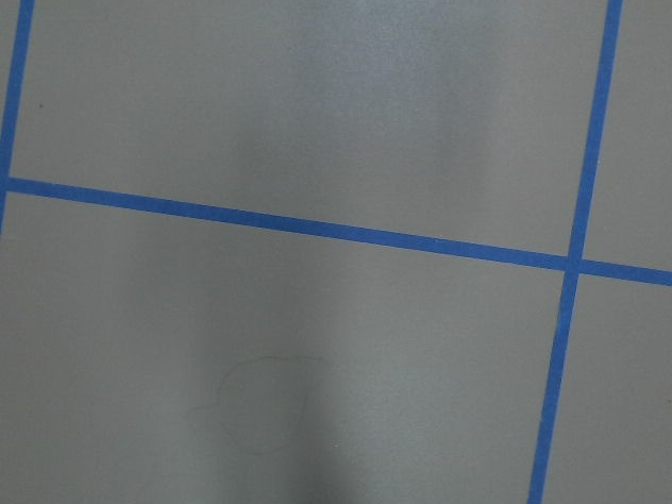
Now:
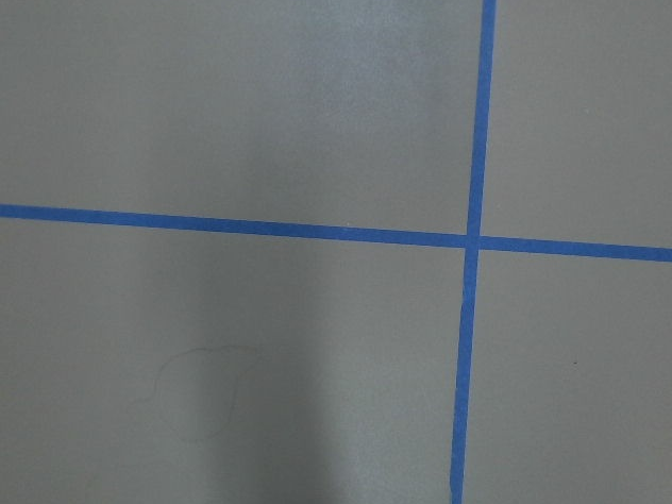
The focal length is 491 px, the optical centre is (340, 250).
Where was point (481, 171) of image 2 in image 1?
[589, 189]
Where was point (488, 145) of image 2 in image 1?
[600, 161]
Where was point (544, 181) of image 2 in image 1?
[657, 205]
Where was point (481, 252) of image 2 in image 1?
[581, 277]
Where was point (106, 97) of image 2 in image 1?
[186, 76]
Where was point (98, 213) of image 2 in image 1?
[170, 203]
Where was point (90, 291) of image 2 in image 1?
[157, 287]
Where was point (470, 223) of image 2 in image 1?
[572, 245]
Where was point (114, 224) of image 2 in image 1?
[187, 217]
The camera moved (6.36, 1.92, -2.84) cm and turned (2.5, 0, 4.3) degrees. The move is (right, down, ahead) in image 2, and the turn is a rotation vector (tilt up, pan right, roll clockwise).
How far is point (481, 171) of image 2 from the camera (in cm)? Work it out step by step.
Same point in image 1: (589, 189)
Lens distortion: small
Corrected for the turn = (589, 189) rotated by (-2.5, 0, -4.3) degrees = (583, 192)
Disparity in x = 583 − 481 = 102 px
Pixels from centre = 583 − 340 = 243 px
Depth = (focal length × move right − pixels from centre × move ahead) ÷ disparity = (491 × 6.36 − 243 × (-2.84)) ÷ 102 = (3122.76 − (-690.12)) ÷ 102 = 3812.88 ÷ 102 = 37.4 cm
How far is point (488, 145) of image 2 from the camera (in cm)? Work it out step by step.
Same point in image 1: (600, 161)
Lens distortion: small
Corrected for the turn = (600, 161) rotated by (-2.5, 0, -4.3) degrees = (591, 164)
Disparity in x = 591 − 488 = 103 px
Pixels from centre = 591 − 340 = 251 px
Depth = (focal length × move right − pixels from centre × move ahead) ÷ disparity = (491 × 6.36 − 251 × (-2.84)) ÷ 103 = (3122.76 − (-712.84)) ÷ 103 = 3835.6 ÷ 103 = 37.2 cm
